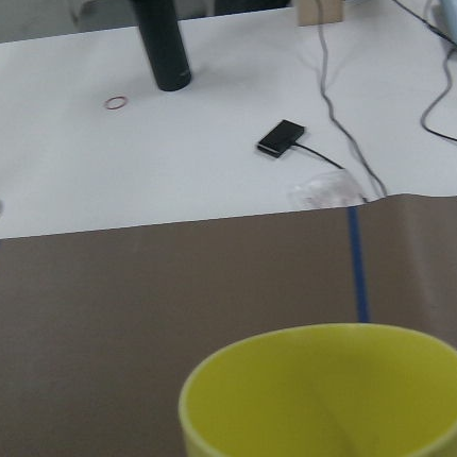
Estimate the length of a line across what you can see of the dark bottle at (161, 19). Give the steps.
Real size ≈ 6.3 cm
Edges: (139, 26), (175, 15)
Size in the image = √((175 − 139)² + (26 − 15)²) = 38 px
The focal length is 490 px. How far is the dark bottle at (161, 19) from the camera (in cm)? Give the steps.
Distance = focal length × real size ÷ size in the image = 490 × 6.3 ÷ 38 = 81.2 cm
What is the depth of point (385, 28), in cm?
95.1
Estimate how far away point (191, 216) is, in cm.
67.3
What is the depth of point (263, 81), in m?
0.876
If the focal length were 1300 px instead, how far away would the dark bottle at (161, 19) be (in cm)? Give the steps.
Distance = focal length × real size ÷ size in the image = 1300 × 6.3 ÷ 38 = 215.5 cm
